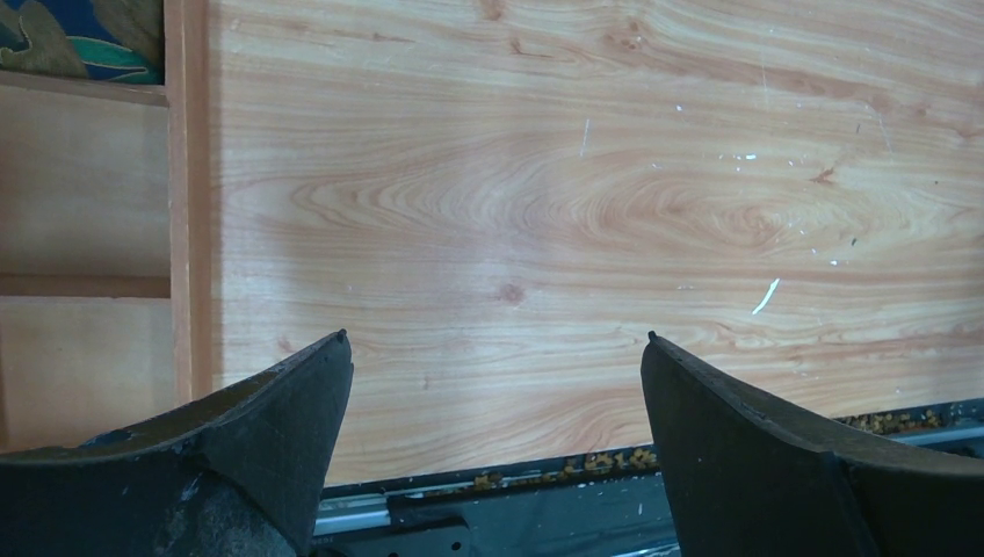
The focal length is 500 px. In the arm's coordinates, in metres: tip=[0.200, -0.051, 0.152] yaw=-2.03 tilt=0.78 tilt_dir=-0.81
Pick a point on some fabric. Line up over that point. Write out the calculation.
Fabric: pixel (93, 40)
Going straight down, the gripper lands at: (412, 271)
Error right in the picture ≈ -0.118 m
Error up in the picture ≈ 0.092 m
Picture right, in the arm's axes = (cos(yaw), sin(yaw)) = (cos(-2.03), sin(-2.03)) = (-0.443, -0.896)
Picture up, in the arm's axes = (-sin(yaw), cos(yaw)) = (0.896, -0.443)
Move = error right · picture right + error up · picture up = -0.118 · (-0.443, -0.896) + 0.092 · (0.896, -0.443) = (0.135, 0.065) m
New position = tip + move = (0.200, -0.051) + (0.135, 0.065) = (0.335, 0.014) m
Length of the move = √(0.135² + 0.065²) = 0.150 m
Lined up before moving (within 0.02 m)? 0.150 ≥ 0.02, so no
